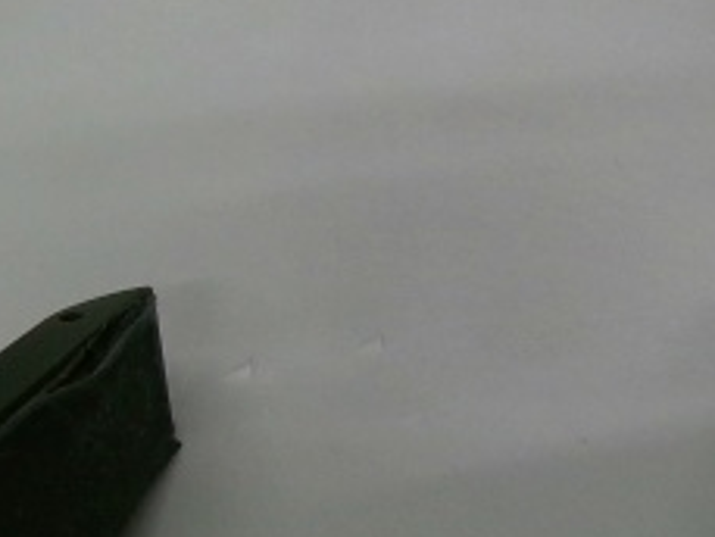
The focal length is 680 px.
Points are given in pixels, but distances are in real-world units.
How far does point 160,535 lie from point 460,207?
65mm

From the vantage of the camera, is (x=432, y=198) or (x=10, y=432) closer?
(x=10, y=432)

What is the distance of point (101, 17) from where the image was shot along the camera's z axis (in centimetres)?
14.0

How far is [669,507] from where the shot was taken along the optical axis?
3.36 inches

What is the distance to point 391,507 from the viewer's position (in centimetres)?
9.0

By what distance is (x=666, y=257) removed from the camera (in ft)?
0.338

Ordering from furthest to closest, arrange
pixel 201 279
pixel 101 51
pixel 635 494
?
pixel 101 51 > pixel 201 279 > pixel 635 494

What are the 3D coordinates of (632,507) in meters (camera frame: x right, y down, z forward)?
(0.037, 0.032, 0.086)

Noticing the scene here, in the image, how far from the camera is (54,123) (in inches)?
5.04

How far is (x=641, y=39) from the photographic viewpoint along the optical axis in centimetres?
12.4

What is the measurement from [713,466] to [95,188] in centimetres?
10.6

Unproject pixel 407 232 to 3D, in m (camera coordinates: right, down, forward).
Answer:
(0.008, -0.006, 0.110)

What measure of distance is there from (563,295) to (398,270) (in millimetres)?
26

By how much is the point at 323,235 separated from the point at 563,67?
0.180 feet

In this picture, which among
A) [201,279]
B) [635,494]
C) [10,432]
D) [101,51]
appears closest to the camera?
[10,432]

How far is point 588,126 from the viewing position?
0.116 metres

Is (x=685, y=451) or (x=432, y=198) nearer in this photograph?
(x=685, y=451)

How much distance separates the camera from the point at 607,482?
8.8 centimetres

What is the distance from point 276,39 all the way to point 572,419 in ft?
0.291

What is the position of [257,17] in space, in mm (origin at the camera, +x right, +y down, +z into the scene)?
(-19, -48, 136)

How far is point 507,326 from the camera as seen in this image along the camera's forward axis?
0.100m

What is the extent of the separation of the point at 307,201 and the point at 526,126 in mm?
40

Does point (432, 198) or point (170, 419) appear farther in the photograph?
point (432, 198)
